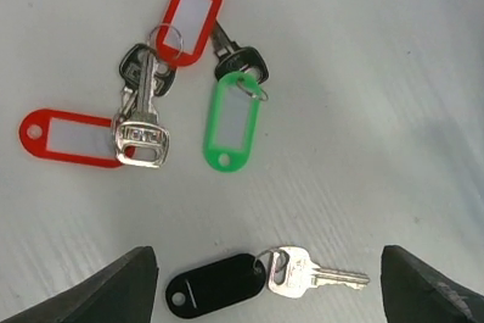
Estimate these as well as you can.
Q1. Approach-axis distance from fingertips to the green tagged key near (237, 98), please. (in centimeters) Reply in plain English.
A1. Only counting the approach direction, the green tagged key near (237, 98) is forward of the fingertip plane by 10.1 cm.

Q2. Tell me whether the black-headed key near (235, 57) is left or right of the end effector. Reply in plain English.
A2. Horizontally, the black-headed key near (235, 57) is offset from the gripper to the left.

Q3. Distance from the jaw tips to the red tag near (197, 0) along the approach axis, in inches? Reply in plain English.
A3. In the pointing direction, the distance still to close between the jaws and the red tag near (197, 0) is 5.3 in.

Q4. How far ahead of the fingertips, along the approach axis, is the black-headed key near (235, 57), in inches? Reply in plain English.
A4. In the gripper's forward direction, the gap from the tips to the black-headed key near (235, 57) measures 4.6 in.

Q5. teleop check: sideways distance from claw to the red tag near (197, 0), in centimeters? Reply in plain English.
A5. The lateral offset of the red tag near (197, 0) from the gripper fingertips is 3.3 cm left.

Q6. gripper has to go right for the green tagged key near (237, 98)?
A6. No

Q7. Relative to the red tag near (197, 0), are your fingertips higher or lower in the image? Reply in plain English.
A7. The fingertips are lower in the image.

